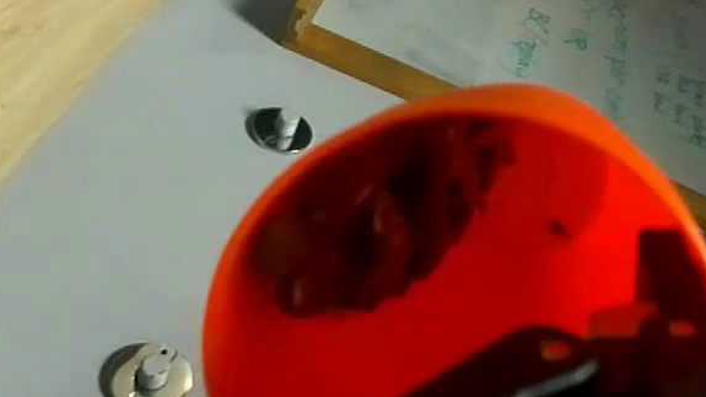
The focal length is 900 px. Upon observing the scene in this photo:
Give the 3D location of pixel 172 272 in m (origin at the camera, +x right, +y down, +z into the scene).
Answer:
(-0.165, 0.069, 0.887)

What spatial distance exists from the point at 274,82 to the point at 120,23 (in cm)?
46.1

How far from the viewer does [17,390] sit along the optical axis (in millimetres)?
789

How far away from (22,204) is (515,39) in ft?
2.122

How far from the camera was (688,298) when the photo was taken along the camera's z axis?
0.438 feet

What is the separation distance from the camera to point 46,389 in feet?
2.608

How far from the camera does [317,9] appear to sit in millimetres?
1130

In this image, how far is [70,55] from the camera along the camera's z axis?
1.798 feet

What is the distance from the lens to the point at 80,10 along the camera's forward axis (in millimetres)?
529

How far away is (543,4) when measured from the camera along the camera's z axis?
50.26 inches

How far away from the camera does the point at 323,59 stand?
3.625 ft

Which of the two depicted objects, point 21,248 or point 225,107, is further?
point 225,107

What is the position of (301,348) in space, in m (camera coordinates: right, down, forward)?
(-0.010, 0.030, 0.182)

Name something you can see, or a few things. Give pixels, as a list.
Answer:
- cup (478, 293)

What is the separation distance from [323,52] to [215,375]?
965 mm

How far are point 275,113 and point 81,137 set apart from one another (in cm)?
19.9

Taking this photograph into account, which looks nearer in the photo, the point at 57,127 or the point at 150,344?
the point at 150,344

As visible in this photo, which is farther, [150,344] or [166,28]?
[166,28]
